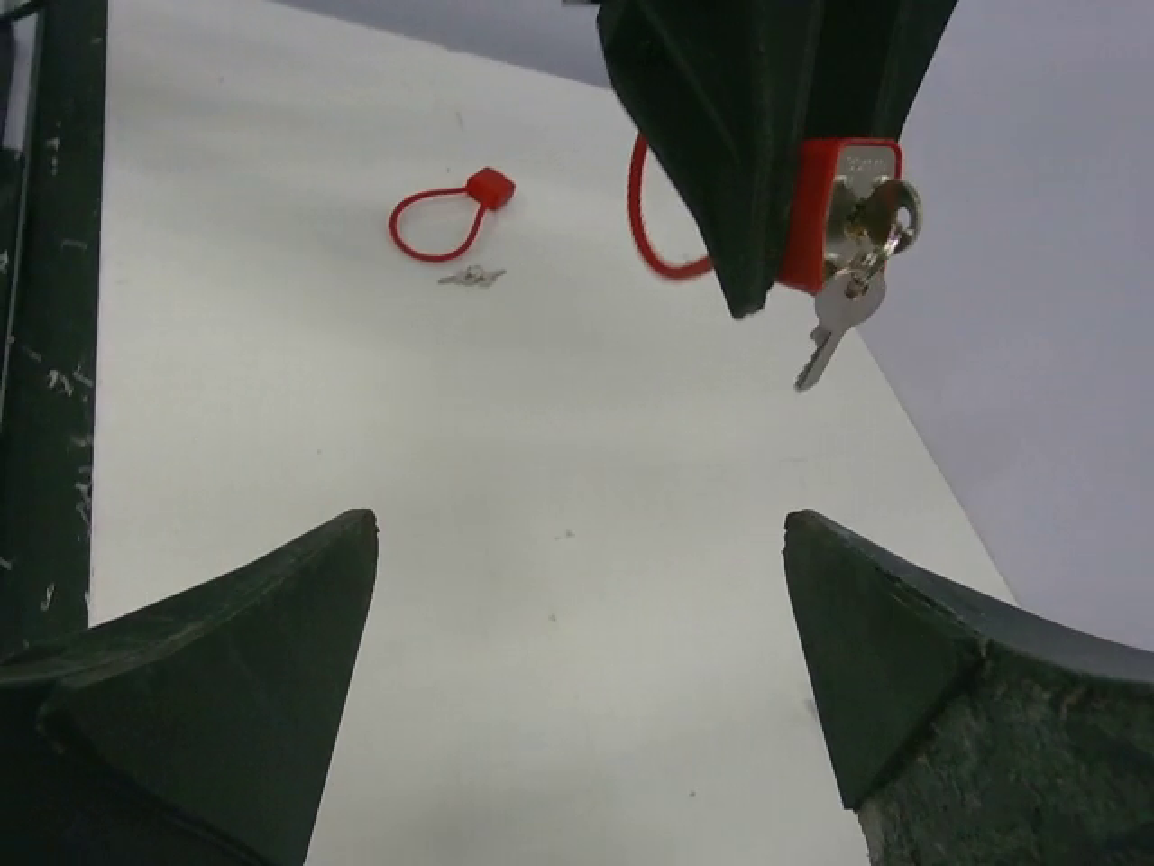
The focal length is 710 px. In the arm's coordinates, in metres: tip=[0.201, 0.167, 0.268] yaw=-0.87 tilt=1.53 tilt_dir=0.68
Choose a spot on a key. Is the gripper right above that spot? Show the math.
Key: at (842, 305)
Spot straight below the gripper: (365, 777)
Error right in the image: about 0.040 m
Error up in the image: about 0.040 m
Image right, in the arm's axes = (cos(yaw), sin(yaw)) = (cos(-0.87), sin(-0.87)) = (0.645, -0.764)
Image up, in the arm's axes = (-sin(yaw), cos(yaw)) = (0.764, 0.645)
Move = error right * image right + error up * image up = 0.040 * (0.645, -0.764) + 0.040 * (0.764, 0.645) = (0.056, -0.005) m
Goal = tip + move = (0.201, 0.167) + (0.056, -0.005) = (0.257, 0.162) m
Length of the move = sqrt(0.056^2 + (-0.005)^2) = 0.056 m
Lined up (within 0.02 m)? 0.056 >= 0.02, so no
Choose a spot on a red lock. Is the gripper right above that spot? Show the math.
Red lock: at (839, 170)
Spot straight below the gripper: (365, 777)
Error right in the image: about 0.030 m
Error up in the image: about 0.059 m
Image right, in the arm's axes = (cos(yaw), sin(yaw)) = (cos(-0.87), sin(-0.87)) = (0.645, -0.764)
Image up, in the arm's axes = (-sin(yaw), cos(yaw)) = (0.764, 0.645)
Move = error right * image right + error up * image up = 0.030 * (0.645, -0.764) + 0.059 * (0.764, 0.645) = (0.064, 0.015) m
Goal = tip + move = (0.201, 0.167) + (0.064, 0.015) = (0.265, 0.182) m
Length of the move = sqrt(0.064^2 + 0.015^2) = 0.066 m
Lined up (within 0.02 m)? 0.066 >= 0.02, so no
